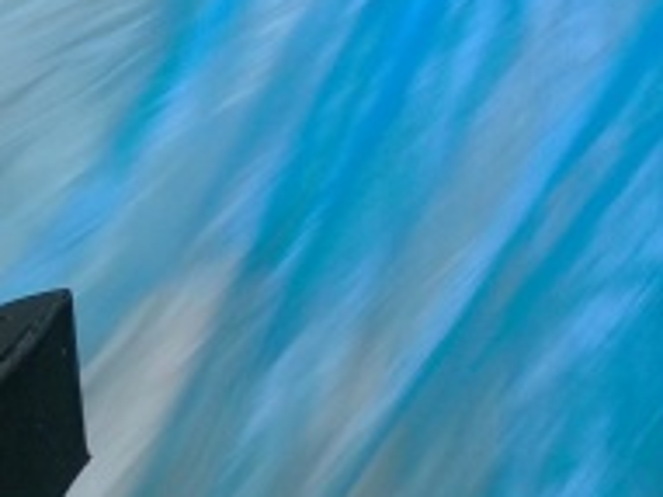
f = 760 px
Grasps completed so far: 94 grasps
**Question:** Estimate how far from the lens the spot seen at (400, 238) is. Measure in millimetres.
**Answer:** 186 mm

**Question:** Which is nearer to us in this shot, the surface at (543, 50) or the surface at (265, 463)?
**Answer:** the surface at (265, 463)

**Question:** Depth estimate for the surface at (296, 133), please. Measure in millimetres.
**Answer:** 204 mm

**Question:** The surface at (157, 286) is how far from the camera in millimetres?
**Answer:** 178 mm

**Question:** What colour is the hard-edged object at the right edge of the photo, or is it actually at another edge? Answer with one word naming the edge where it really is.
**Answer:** Left

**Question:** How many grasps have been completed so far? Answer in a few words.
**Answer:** 94 grasps

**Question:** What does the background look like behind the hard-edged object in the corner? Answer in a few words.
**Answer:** Blurry blue and grey streaks

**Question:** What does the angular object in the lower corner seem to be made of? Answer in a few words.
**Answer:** Probably plastic or rubber

